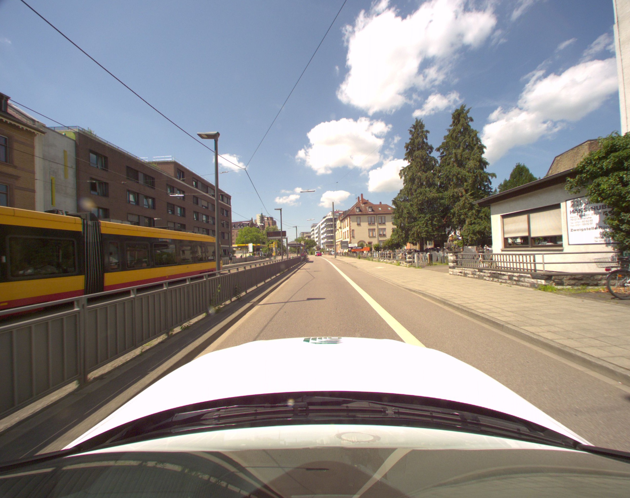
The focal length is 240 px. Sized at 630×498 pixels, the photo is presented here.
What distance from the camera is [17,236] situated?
6.86 metres

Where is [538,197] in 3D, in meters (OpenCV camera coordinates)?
(8.28, -1.87, 8.89)

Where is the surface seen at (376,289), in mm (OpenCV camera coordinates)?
(2165, 1586, 8929)

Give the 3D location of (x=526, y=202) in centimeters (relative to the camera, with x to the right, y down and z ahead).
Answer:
(830, -180, 944)

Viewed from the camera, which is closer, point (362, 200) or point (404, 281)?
point (404, 281)

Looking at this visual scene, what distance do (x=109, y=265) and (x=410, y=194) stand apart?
85.7 feet

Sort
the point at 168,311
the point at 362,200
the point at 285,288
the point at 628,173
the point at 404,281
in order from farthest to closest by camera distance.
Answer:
the point at 362,200 > the point at 404,281 > the point at 285,288 > the point at 628,173 > the point at 168,311

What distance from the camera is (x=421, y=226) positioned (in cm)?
2324

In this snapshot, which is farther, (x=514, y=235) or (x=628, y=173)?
(x=514, y=235)

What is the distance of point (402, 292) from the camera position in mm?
8382

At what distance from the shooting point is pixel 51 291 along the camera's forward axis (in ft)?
25.0

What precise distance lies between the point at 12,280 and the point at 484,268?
15.4 metres

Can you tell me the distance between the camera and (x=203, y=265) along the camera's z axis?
17606mm

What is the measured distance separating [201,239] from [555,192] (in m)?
19.5

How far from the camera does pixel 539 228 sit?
356 inches

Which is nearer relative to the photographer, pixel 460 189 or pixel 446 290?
pixel 446 290

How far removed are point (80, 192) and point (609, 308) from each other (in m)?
35.6

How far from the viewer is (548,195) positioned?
851 centimetres

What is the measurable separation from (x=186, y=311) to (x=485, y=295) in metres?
7.62

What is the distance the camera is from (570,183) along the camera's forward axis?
25.1 ft

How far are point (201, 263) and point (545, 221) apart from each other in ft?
62.9

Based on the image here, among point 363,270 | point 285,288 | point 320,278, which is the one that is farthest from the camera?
point 363,270

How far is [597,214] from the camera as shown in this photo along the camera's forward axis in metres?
7.04
